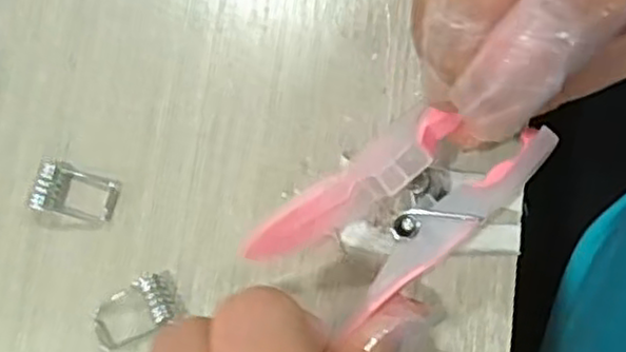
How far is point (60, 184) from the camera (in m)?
0.21
